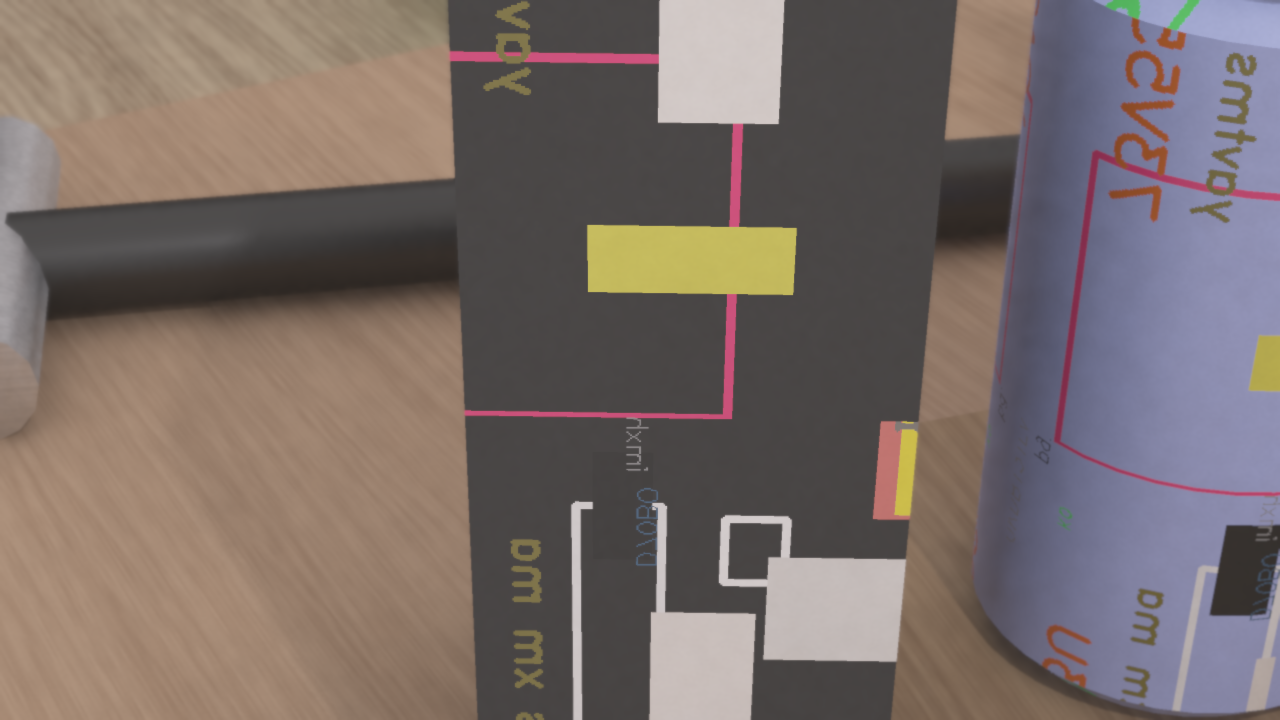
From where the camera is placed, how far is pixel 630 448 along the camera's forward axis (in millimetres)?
273

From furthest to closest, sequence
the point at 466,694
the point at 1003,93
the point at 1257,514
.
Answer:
the point at 1003,93 > the point at 466,694 > the point at 1257,514

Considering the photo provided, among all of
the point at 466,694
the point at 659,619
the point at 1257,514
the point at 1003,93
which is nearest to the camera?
the point at 659,619

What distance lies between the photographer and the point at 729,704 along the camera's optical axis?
11.65 inches

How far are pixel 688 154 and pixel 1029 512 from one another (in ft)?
0.446

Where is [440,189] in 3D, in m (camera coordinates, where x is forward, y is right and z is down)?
(0.489, -0.047, -0.040)

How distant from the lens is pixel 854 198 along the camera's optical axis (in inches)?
10.00

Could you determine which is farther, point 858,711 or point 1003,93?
point 1003,93

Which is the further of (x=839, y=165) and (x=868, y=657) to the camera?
(x=868, y=657)

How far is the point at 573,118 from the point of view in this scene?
0.817 ft

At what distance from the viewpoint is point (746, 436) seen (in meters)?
0.272

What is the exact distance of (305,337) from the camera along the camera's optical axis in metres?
0.479

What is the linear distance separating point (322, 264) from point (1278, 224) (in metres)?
0.241

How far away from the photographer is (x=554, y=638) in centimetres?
29.0

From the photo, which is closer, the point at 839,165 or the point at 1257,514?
the point at 839,165

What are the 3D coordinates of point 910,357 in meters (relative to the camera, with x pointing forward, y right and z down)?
(0.266, 0.035, 0.000)

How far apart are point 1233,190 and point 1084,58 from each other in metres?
0.030

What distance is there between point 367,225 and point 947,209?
0.463ft

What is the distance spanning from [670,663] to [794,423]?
0.043 meters

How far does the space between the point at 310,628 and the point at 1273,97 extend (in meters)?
0.198

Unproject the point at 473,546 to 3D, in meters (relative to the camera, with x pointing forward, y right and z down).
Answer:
(0.282, -0.023, 0.025)

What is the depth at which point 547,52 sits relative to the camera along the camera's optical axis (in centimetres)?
24.5

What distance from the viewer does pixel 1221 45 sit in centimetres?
30.0
